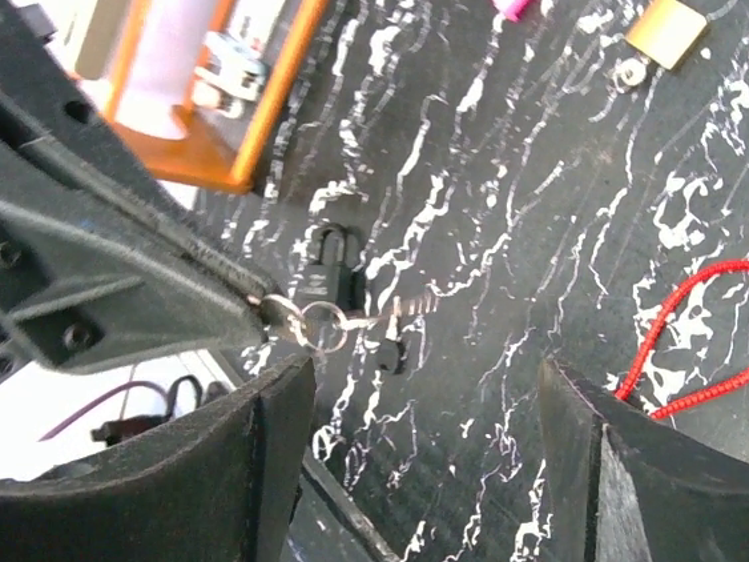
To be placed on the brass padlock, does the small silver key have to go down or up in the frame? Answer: Up
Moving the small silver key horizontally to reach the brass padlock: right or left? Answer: Right
